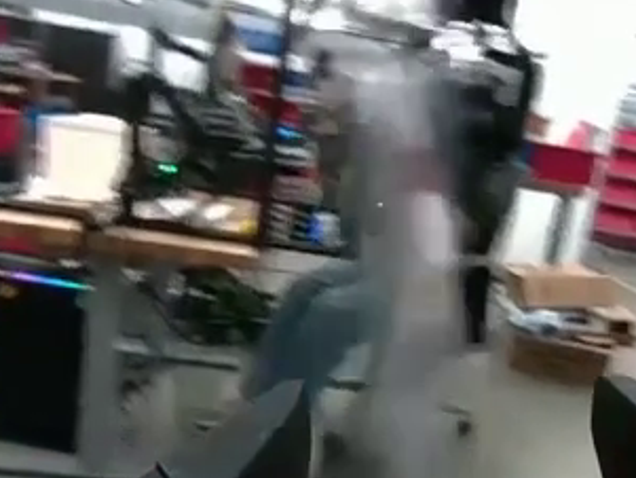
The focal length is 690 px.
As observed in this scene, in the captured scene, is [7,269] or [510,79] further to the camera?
[7,269]

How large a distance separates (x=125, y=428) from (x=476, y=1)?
210.1 centimetres

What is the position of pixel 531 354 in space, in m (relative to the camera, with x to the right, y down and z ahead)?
(1.083, 0.582, 3.342)

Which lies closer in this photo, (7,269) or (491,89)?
(491,89)

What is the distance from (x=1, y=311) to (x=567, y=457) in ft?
6.550

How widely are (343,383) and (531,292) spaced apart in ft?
4.068

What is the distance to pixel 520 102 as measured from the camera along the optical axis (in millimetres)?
420

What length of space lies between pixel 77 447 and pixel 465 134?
1.884 m

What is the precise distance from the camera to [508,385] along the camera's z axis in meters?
3.105

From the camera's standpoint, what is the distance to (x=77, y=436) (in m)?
2.024

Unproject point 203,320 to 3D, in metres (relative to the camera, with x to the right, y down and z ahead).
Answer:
(-0.487, 0.358, 3.031)

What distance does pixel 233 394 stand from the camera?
2.602 m

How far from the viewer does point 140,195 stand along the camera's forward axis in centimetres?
186.5

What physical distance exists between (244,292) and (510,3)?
2.746 meters

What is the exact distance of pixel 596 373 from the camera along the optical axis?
325.0 centimetres

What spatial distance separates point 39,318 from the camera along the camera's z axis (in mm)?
1991

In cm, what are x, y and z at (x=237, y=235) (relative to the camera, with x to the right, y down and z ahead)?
(-20.7, -0.6, 185.6)

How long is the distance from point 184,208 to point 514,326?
6.733ft

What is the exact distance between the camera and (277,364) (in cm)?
235.4

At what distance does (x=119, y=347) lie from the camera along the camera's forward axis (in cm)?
193.2
